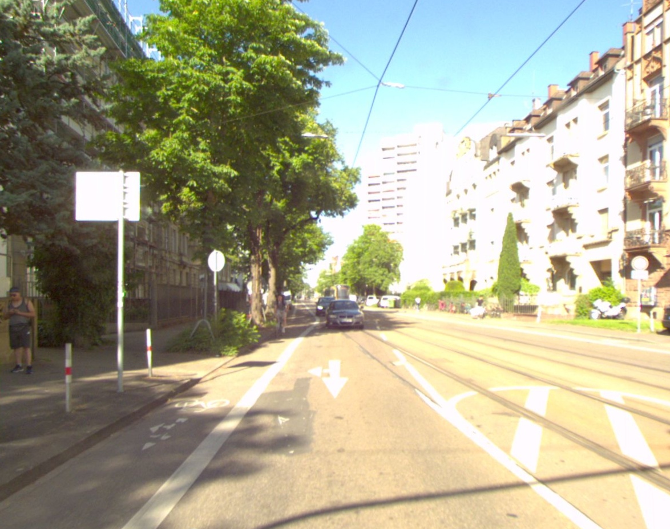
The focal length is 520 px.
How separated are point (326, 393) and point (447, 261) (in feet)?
210

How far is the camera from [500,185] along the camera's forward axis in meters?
52.9

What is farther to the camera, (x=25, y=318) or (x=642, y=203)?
(x=642, y=203)

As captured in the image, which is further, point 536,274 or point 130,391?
point 536,274

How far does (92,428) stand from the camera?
656 cm

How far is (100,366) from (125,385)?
3.01 m

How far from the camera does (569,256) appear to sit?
36140 millimetres

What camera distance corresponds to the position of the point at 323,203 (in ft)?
111

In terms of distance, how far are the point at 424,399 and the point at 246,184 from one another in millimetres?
11152

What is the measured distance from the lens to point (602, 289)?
30773mm

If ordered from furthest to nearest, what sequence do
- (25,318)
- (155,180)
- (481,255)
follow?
(481,255) → (155,180) → (25,318)

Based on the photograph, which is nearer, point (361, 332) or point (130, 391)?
point (130, 391)

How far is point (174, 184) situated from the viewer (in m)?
15.3

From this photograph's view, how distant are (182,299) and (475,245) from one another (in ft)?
131

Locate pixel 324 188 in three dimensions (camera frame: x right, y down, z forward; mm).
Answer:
(-581, -4591, 32436)

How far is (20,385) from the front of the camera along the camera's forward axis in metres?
9.32

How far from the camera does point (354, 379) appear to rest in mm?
10499

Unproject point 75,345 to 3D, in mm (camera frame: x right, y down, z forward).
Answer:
(-7075, 2233, 14216)

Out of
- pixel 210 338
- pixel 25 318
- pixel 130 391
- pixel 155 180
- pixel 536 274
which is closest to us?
pixel 130 391

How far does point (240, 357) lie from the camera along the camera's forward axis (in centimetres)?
1486

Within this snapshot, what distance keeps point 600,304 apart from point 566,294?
7.71 m

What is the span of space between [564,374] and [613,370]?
1379 millimetres

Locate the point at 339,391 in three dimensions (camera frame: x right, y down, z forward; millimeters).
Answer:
(94, 2311, 9265)
